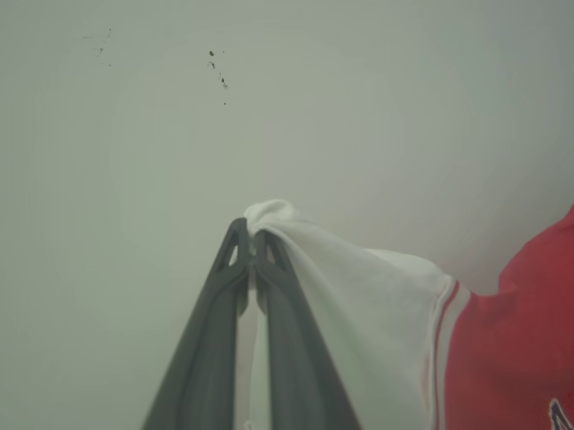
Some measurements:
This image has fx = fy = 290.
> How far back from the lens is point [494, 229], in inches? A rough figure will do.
13 in
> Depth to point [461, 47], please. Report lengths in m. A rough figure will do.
0.32 m
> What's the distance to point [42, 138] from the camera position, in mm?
323 mm
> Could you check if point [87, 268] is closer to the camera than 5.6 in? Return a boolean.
false
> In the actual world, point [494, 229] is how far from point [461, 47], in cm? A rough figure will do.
20 cm
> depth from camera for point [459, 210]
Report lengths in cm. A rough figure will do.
33 cm
